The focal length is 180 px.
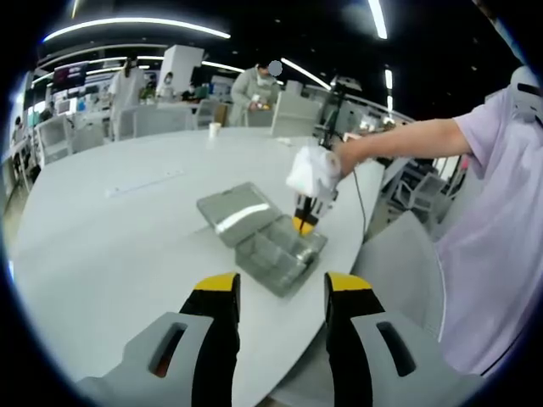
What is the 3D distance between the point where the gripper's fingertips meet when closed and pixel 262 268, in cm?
18.5

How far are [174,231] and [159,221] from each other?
5.3cm

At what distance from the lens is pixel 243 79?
1393 mm

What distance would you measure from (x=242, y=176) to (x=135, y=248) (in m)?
0.437

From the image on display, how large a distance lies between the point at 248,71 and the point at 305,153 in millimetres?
1607

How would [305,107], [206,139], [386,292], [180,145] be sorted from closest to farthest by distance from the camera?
[386,292], [180,145], [206,139], [305,107]

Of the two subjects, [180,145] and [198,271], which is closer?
[198,271]

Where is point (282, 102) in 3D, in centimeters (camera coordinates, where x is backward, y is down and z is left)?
(-117.0, -68.5, -2.8)

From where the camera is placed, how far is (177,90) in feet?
13.629

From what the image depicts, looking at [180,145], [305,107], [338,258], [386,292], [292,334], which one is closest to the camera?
[292,334]

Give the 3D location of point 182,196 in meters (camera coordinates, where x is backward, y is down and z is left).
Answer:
(-0.453, -0.004, 0.264)

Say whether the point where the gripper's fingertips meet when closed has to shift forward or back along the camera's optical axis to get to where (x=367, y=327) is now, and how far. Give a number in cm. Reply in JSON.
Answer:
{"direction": "back", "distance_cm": 7.3}

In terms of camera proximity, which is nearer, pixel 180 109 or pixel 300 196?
pixel 300 196

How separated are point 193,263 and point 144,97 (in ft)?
10.518

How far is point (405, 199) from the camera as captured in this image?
2084mm

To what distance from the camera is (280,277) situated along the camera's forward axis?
0.287 metres

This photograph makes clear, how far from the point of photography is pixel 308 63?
4103 mm

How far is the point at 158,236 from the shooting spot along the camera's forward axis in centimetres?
31.1

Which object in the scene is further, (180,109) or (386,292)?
(180,109)

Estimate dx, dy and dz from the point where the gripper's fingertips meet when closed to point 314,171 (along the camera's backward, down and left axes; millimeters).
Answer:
(-126, -87, -54)

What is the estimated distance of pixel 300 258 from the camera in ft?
0.997

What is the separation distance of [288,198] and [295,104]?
3.519 feet

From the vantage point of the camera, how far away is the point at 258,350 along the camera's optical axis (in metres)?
0.184

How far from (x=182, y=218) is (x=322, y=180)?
0.325 meters

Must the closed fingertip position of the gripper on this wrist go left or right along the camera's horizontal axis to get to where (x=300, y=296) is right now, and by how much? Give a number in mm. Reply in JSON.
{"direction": "right", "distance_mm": 42}

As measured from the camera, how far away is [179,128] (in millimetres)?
1037

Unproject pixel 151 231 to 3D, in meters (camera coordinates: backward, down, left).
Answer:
(-0.315, 0.074, 0.273)
